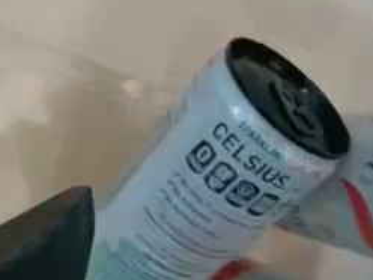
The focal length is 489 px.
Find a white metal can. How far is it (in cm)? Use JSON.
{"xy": [185, 217], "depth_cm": 17.2}
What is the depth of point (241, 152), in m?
0.157
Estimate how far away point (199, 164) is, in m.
0.164
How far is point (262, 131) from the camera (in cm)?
15.2
